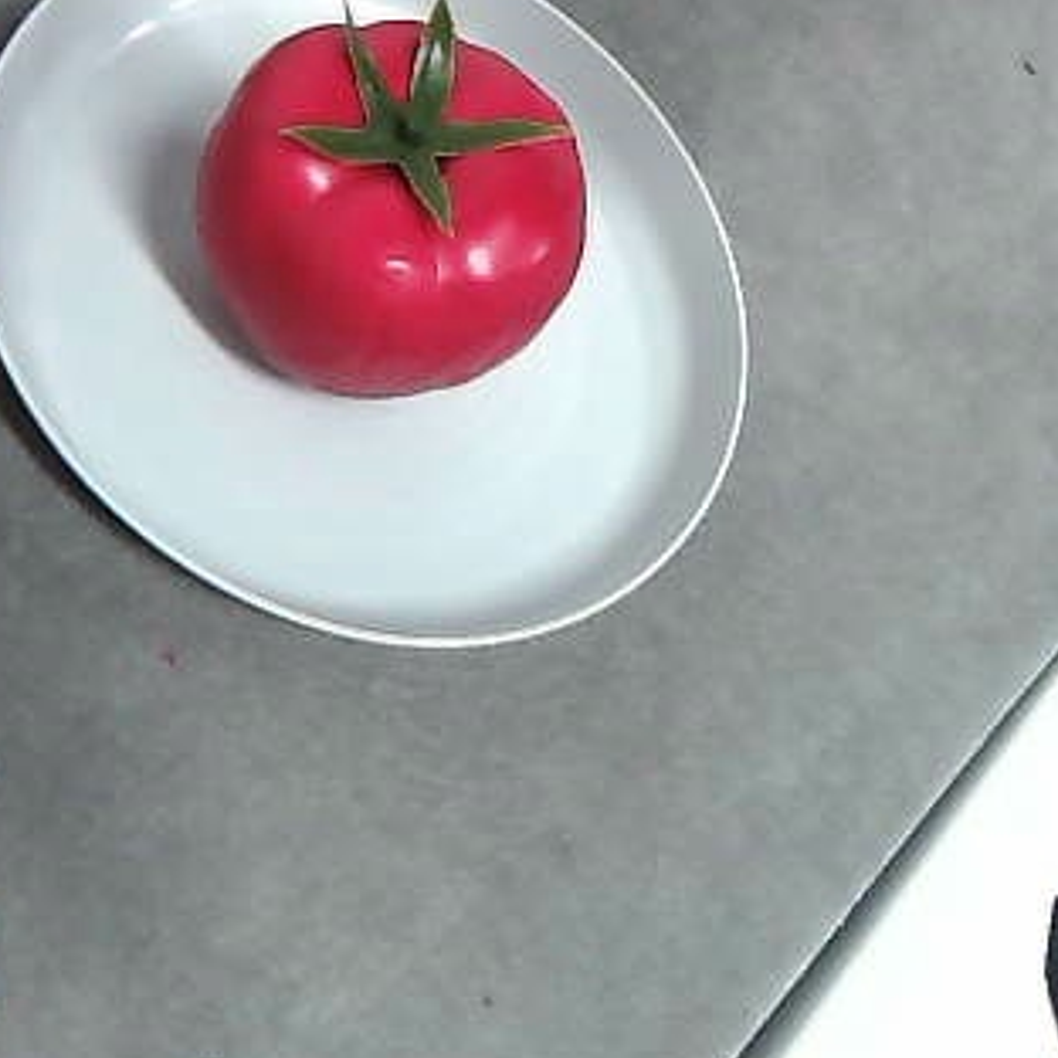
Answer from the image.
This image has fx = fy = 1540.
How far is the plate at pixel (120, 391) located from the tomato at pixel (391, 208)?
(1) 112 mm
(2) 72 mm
2

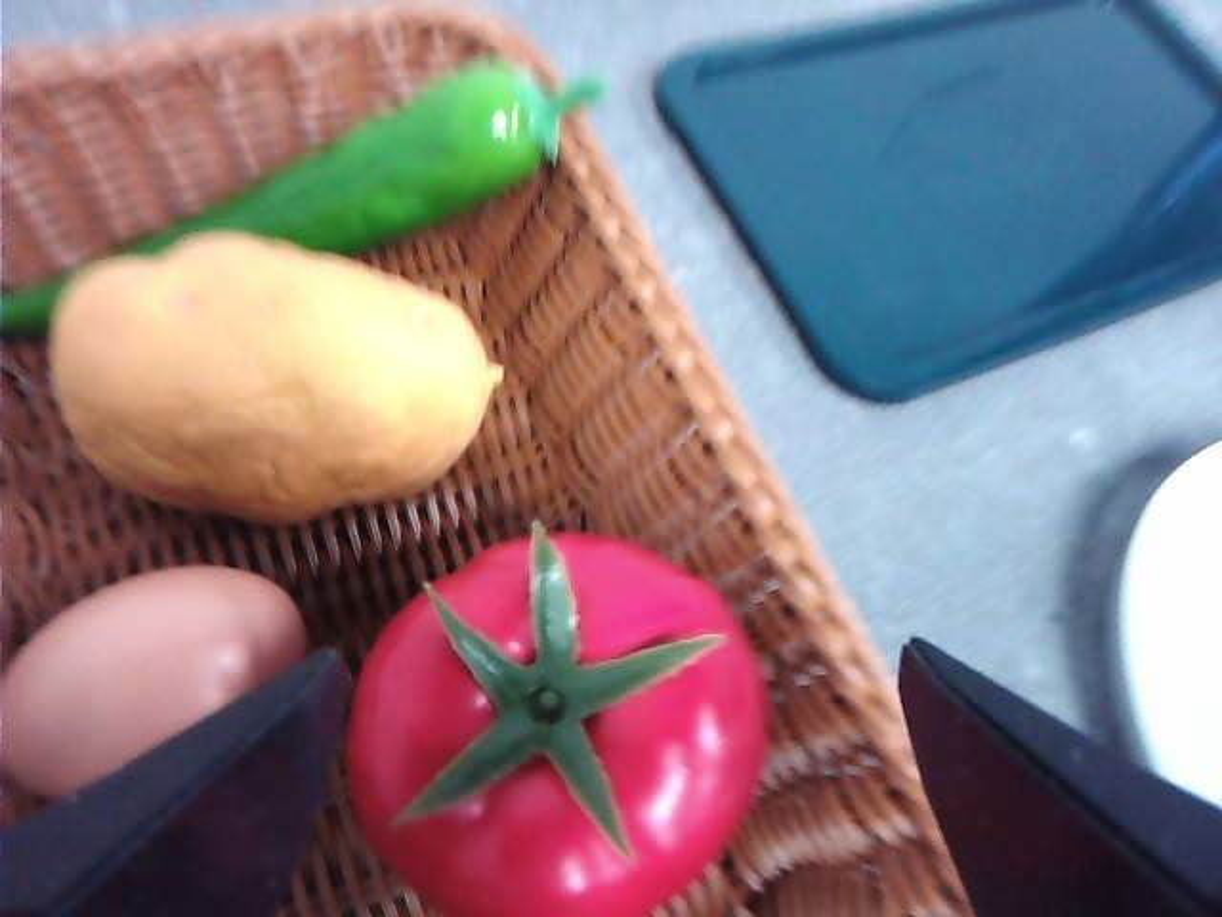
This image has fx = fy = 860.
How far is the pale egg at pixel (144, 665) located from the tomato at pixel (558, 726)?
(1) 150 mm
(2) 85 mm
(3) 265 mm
2

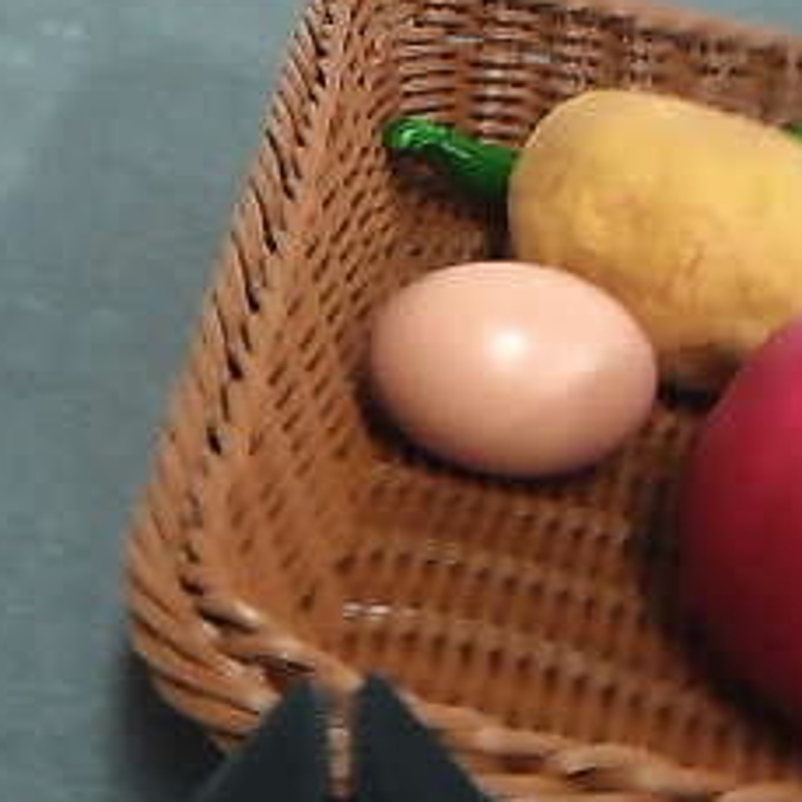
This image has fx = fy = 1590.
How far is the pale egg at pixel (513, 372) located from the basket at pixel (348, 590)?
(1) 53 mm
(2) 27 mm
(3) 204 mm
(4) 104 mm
1

